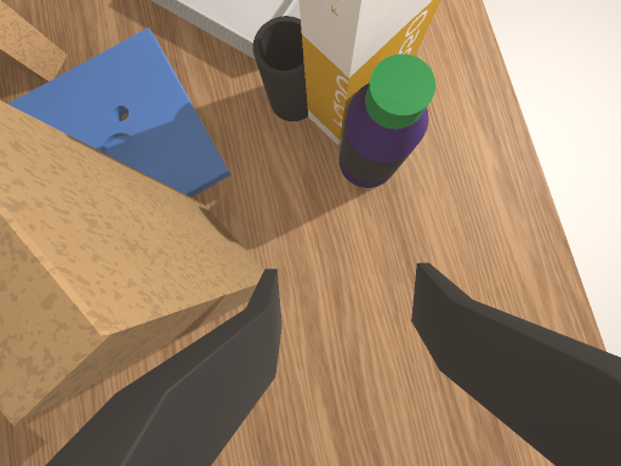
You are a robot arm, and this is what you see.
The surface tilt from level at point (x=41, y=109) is 0°.
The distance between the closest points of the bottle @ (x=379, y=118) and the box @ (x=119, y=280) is 95 mm.
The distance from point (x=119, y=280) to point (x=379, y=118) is 125 mm.
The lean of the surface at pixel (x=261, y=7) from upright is 90°.
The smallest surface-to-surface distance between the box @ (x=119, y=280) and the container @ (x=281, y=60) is 93 mm.
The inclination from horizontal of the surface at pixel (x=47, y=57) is 90°.
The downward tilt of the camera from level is 84°.
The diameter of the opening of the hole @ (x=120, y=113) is 13 mm.
